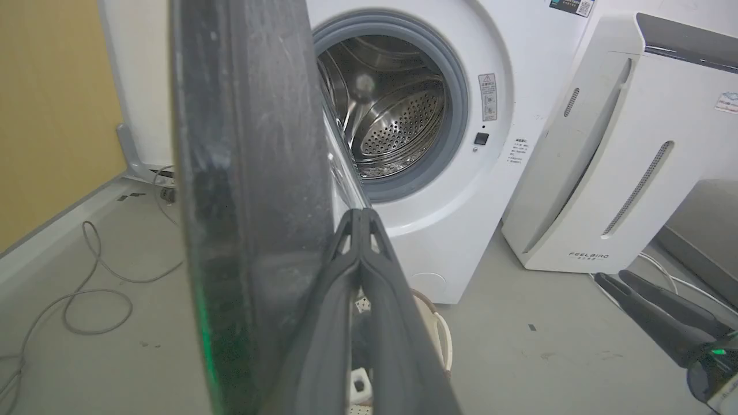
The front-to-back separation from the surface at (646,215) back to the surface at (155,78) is 5 inches.
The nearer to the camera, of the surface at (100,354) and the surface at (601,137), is the surface at (100,354).
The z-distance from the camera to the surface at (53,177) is 30 inches.
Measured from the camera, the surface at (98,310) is 25 inches away.
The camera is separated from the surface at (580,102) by 29 inches.
